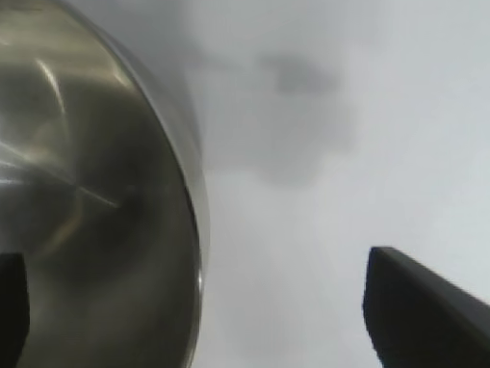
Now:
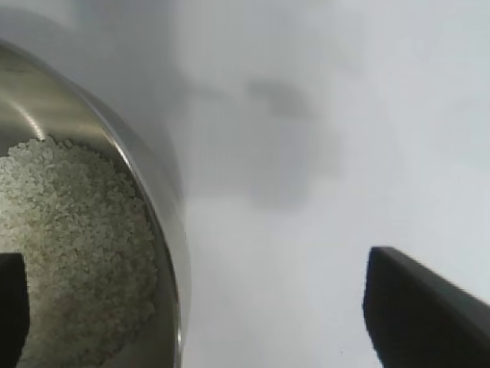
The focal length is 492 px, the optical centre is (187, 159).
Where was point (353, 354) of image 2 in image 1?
hidden
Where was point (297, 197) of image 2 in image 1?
[327, 140]
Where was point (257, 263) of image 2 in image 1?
[283, 208]
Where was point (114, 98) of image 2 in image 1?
[130, 37]
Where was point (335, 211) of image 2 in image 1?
[367, 154]
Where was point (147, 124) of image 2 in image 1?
[167, 64]
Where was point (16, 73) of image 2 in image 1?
[26, 11]
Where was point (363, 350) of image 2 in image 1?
hidden
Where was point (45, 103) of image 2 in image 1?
[58, 43]
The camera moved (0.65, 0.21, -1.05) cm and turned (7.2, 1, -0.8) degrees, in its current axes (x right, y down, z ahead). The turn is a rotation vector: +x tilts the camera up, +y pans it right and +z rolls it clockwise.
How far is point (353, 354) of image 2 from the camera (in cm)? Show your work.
In image 1: hidden, so can't triangulate
Depth by eye ≈ 22.2 cm
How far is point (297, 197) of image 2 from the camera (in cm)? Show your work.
In image 1: (327, 140)
Lens distortion: small
With the camera's turn undone = (327, 140) rotated by (-7.2, -1, 0.8) degrees = (318, 204)
Disparity in x = 318 - 297 = 21 px
Pixels from centre = 318 - 187 = 131 px
Depth = (focal length × move right - pixels from centre × move ahead) / disparity = (492 × 0.65 - 131 × (-1.05)) / 21 = (319.8 - (-137.55)) / 21 = 457.35 / 21 = 21.8 cm
